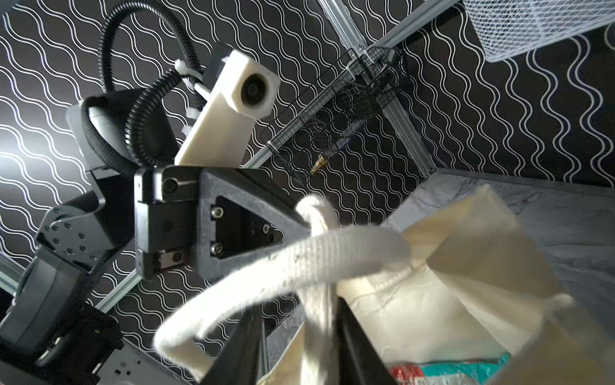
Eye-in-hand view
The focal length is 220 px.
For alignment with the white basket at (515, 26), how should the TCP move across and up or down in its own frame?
Move the gripper 0.233 m to the right and 0.127 m up.
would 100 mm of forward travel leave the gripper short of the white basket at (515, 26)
yes
